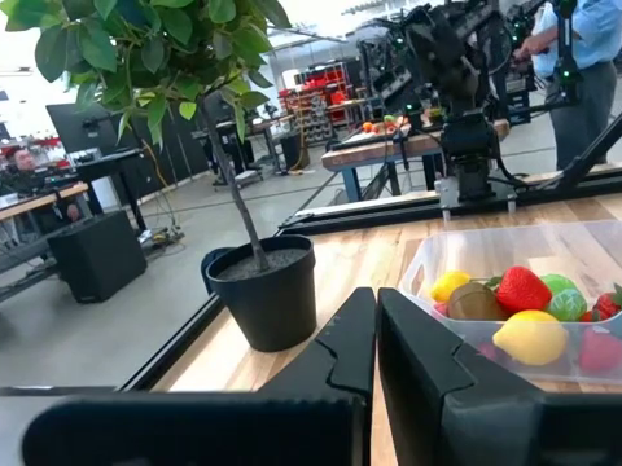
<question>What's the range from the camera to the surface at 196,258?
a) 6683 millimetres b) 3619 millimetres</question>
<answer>b</answer>
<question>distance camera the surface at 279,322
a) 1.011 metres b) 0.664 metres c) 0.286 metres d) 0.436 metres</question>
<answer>d</answer>
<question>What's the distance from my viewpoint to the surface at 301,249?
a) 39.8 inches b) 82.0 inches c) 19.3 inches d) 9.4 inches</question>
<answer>c</answer>
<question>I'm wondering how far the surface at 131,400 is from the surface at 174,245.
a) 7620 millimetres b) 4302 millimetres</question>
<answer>b</answer>
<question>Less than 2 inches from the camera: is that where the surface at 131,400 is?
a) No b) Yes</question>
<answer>b</answer>
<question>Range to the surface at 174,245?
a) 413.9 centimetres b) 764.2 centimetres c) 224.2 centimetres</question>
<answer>a</answer>
